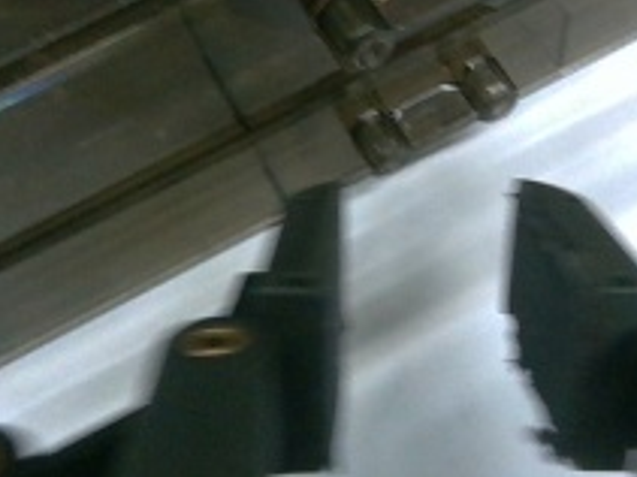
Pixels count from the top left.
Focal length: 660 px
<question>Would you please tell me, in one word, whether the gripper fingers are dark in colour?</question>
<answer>Yes</answer>
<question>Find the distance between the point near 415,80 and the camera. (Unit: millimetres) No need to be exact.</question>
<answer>Maybe 127 millimeters.</answer>
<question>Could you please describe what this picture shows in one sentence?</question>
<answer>A blurry close-up shows two dark gripper fingers over a pale, shiny surface, next to a brownish-grey panelled object with small rounded, glossy fittings along its edge.</answer>
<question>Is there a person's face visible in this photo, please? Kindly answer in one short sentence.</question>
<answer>No, there is no face visible in the photo.</answer>
